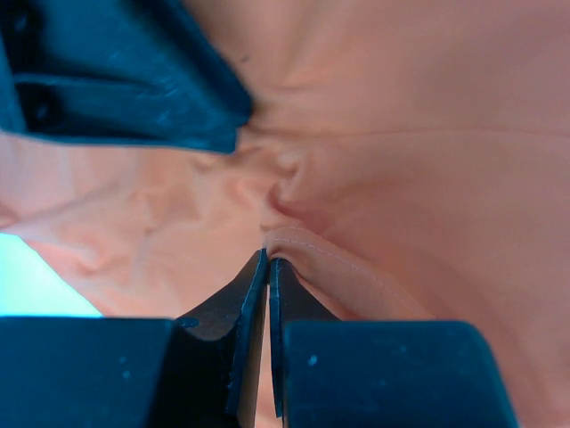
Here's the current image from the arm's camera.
Is the surface at (138,168) less than 40 cm away from where the picture was taken? Answer in JSON.

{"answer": true}

How far does the orange t-shirt at pixel (402,135) lie from the point of view of this shot? I need it in cm. Answer in JSON.

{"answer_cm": 14.2}

How long would a straight line from the orange t-shirt at pixel (402,135) to the surface at (118,53) be? I need it in cm. Answer in JSON.

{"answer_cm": 11.1}

distance from the surface at (468,325) to the surface at (138,168)? I need it in cm. Answer in JSON.

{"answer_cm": 22.6}

Which is farther from the spot the photo was taken from, the surface at (27,308) or the surface at (118,53)? Answer in JSON.

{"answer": "surface at (27,308)"}

Find the distance between the surface at (468,325) and the camera. I need it in cm. Answer in JSON.

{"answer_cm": 3.3}

